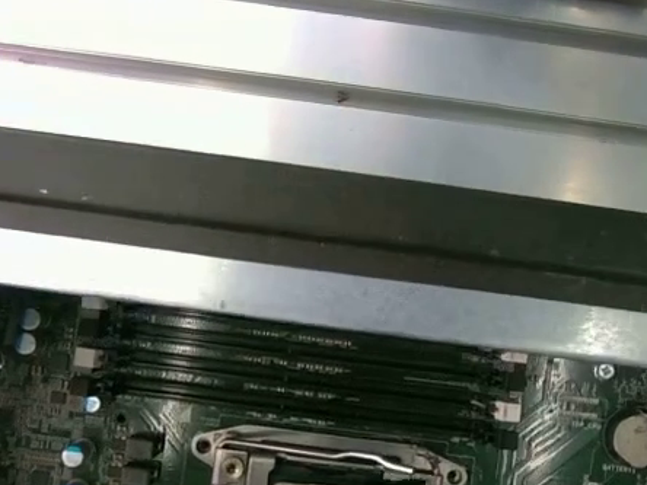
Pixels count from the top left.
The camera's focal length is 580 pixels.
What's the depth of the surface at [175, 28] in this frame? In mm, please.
I'd estimate 255 mm.

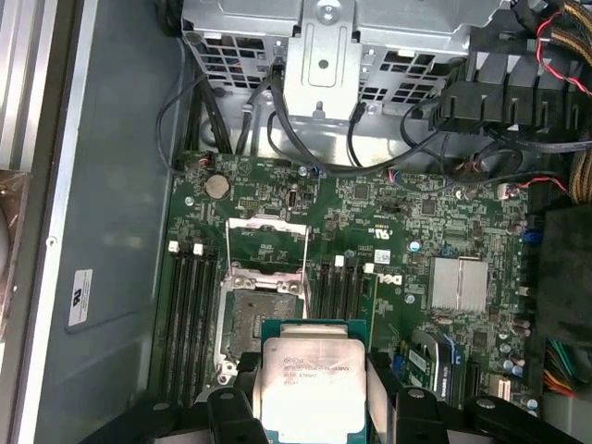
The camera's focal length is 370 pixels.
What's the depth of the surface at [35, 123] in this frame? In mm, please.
I'd estimate 350 mm.

